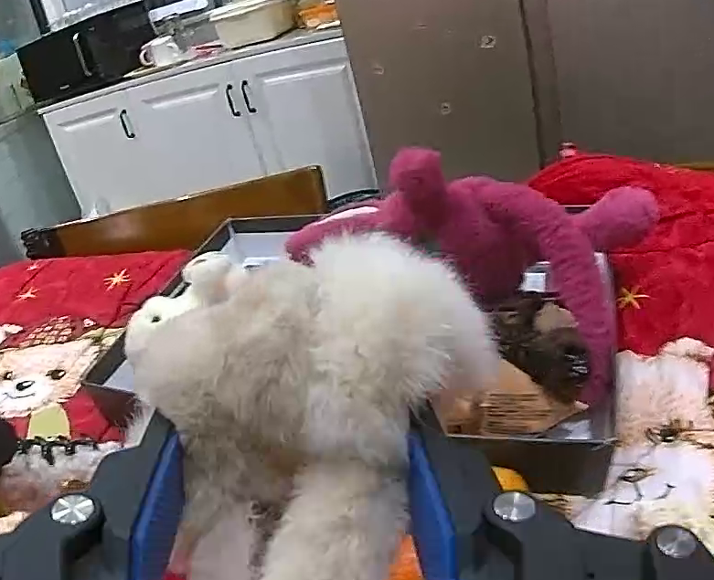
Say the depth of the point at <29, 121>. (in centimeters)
Roughly 196.4 cm
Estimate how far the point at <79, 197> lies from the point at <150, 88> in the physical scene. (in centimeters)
Roughly 64.0 cm
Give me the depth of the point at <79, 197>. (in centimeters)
Roughly 206.8 cm
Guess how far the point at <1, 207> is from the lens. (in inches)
Roughly 74.5 in
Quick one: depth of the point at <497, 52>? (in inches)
Roughly 41.8 in
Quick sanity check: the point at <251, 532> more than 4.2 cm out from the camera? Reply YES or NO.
YES
